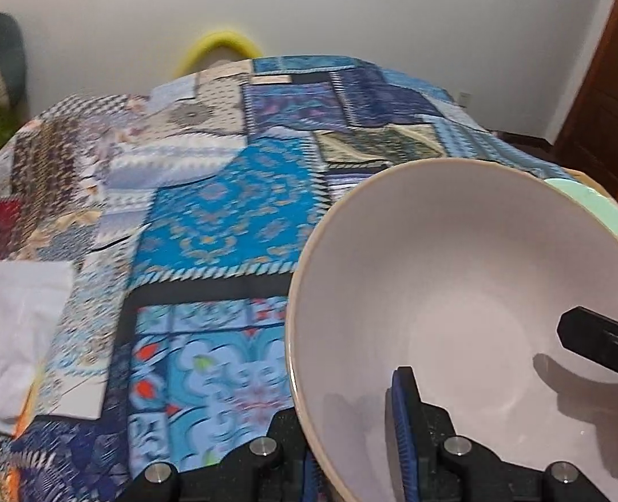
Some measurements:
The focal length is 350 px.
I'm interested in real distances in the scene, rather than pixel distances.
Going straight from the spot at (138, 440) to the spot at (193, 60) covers 146.1 centimetres.
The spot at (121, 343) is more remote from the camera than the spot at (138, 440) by 6.8 centimetres.
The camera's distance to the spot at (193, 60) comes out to 126.3 centimetres.
